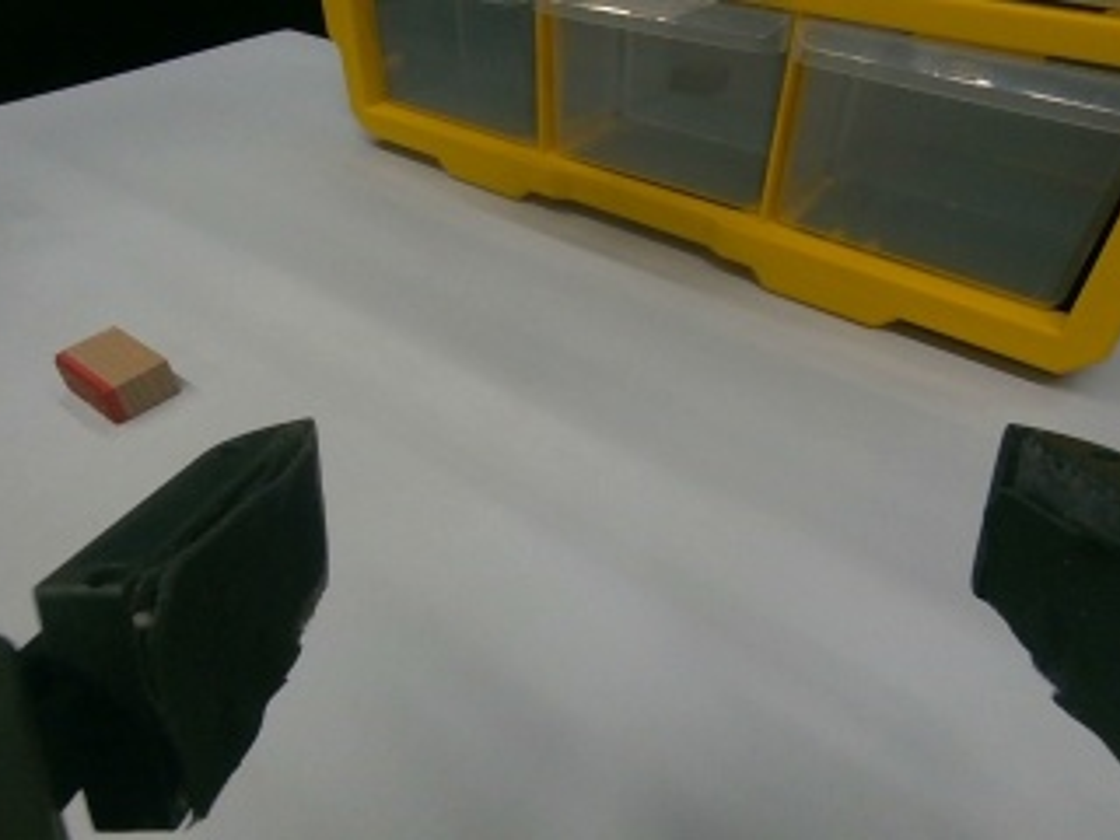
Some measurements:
[request] camera to the block seen at (117, 376) distance pls
(A) 26 centimeters (B) 18 centimeters
[reply] A
[request] In this image, is the block seen at (117, 376) narrower than 1 centimeter?
(A) No (B) Yes
[reply] A
